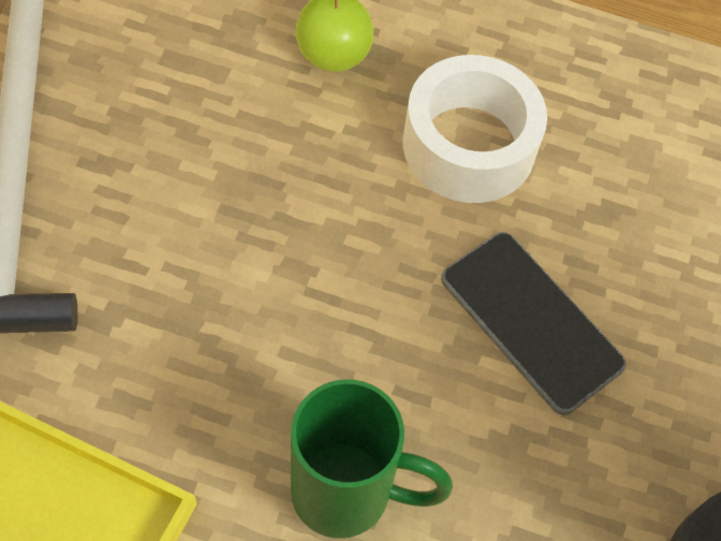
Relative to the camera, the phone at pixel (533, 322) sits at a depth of eighty-one centimetres.
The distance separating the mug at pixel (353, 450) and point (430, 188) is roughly twenty-two centimetres.
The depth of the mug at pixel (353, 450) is seventy-six centimetres.
